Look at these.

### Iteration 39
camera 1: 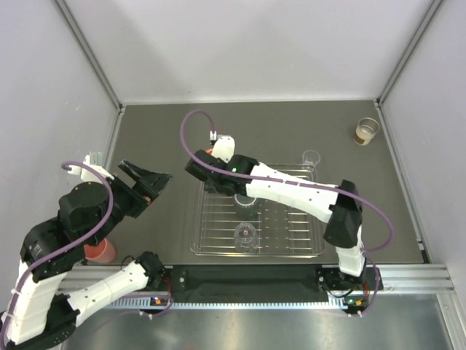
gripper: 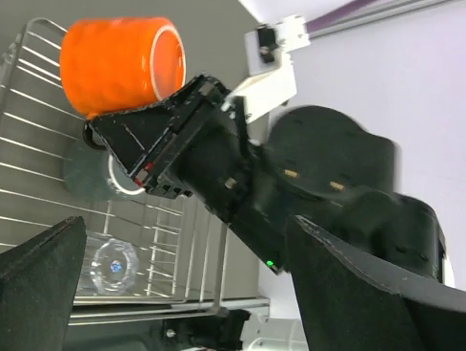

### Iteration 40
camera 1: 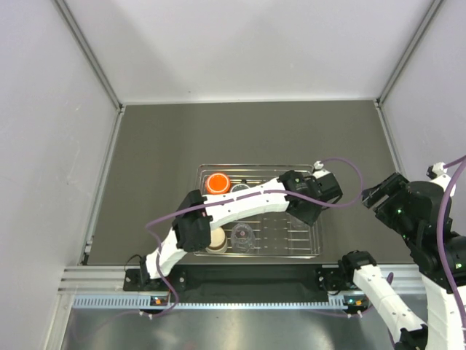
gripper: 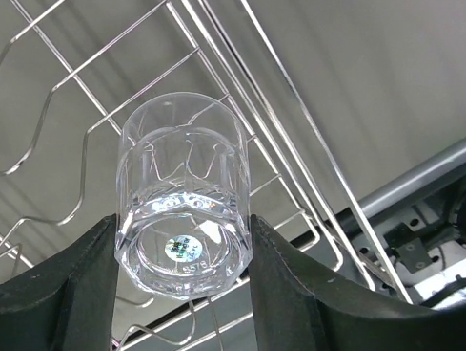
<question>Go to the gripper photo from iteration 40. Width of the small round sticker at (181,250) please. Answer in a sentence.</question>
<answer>The estimated width of the small round sticker at (181,250) is 1.3 centimetres.</answer>
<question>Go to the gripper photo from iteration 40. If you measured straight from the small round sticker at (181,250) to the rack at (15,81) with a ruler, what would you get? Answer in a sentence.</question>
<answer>Measured in 3D, the distance from the small round sticker at (181,250) to the rack at (15,81) is 16.1 centimetres.</answer>
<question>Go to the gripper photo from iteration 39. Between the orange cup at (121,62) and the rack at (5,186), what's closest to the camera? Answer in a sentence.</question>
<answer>Measured from the camera, the closer of the orange cup at (121,62) and the rack at (5,186) is the orange cup.</answer>
